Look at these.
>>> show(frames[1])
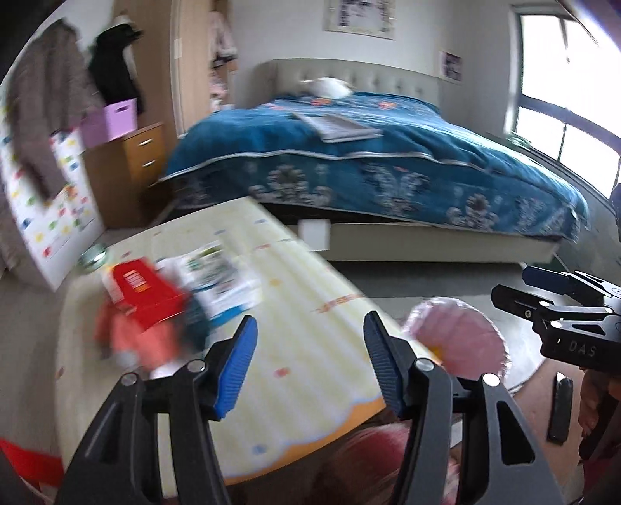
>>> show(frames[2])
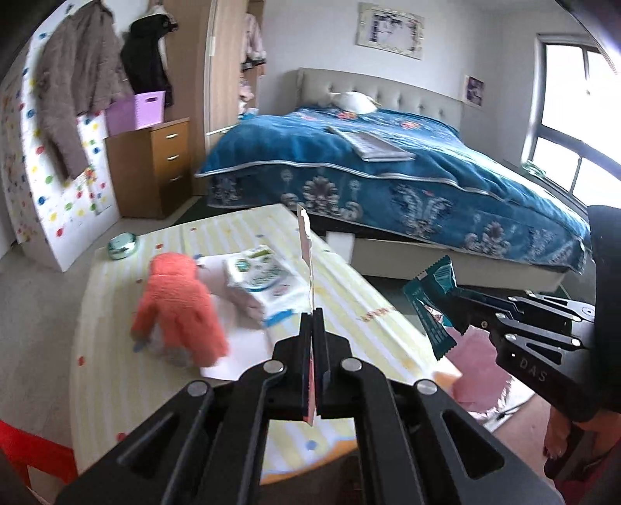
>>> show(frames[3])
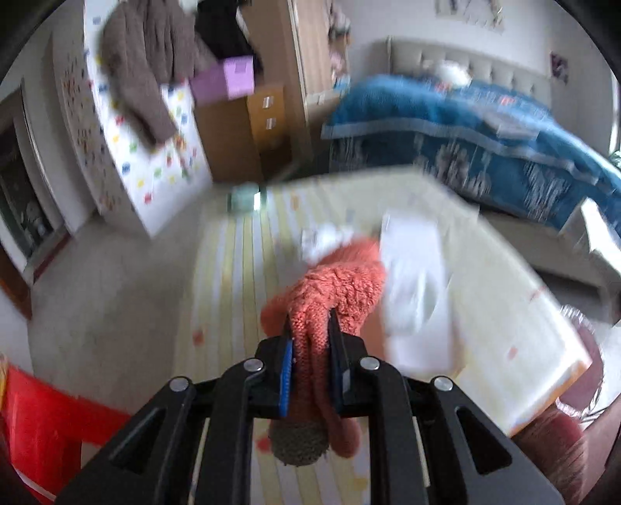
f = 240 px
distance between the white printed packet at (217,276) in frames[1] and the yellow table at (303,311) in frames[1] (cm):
10.8
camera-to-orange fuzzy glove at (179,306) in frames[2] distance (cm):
21.9
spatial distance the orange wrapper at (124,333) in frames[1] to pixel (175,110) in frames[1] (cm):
154.7
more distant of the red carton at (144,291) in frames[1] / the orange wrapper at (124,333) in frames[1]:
red carton
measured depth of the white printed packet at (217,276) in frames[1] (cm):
26.4
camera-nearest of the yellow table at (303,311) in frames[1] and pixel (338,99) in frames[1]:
yellow table at (303,311) in frames[1]
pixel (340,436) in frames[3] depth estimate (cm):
7.5
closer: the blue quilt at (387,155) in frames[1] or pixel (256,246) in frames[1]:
pixel (256,246) in frames[1]
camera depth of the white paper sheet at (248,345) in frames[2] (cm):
24.7
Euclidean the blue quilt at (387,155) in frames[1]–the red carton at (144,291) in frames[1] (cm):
57.3
